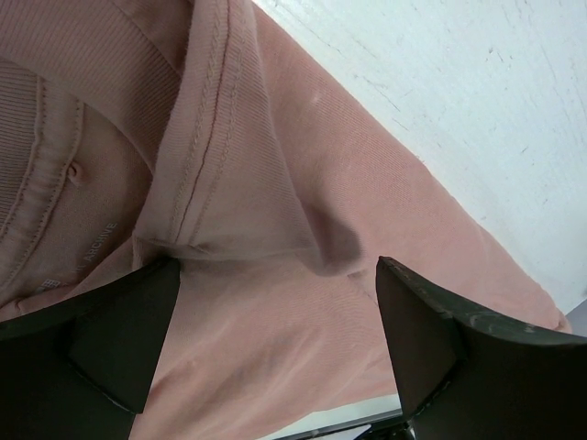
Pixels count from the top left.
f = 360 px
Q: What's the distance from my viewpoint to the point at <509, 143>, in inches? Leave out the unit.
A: 8.0
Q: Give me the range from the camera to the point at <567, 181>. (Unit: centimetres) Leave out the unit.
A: 27.1
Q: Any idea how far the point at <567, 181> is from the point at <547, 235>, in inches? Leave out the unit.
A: 2.9
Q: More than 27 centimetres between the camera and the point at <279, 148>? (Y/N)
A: N.
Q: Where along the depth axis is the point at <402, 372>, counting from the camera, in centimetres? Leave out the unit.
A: 11.4
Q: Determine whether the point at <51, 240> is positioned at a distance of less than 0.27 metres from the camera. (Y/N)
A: Y.
